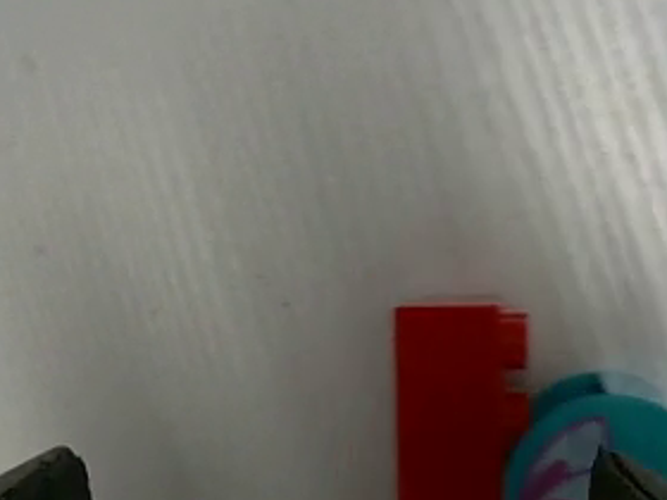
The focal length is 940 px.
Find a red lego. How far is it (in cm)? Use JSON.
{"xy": [463, 420], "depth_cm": 16.8}
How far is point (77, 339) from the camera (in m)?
0.211
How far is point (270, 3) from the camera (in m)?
0.194
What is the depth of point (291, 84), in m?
0.196
